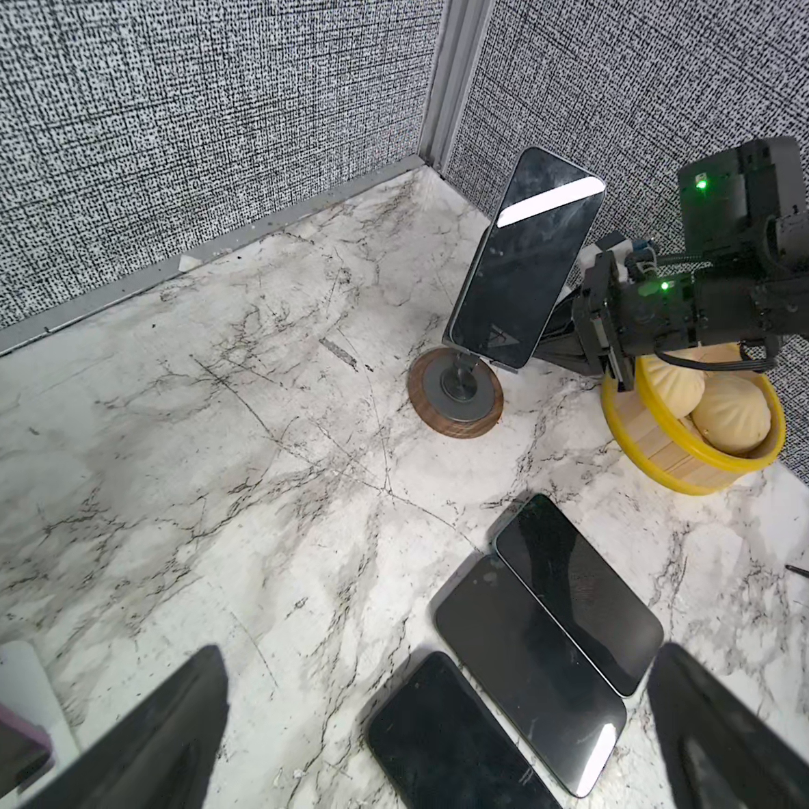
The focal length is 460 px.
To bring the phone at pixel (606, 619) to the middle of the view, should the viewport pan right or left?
right

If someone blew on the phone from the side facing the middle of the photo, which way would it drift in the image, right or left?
right

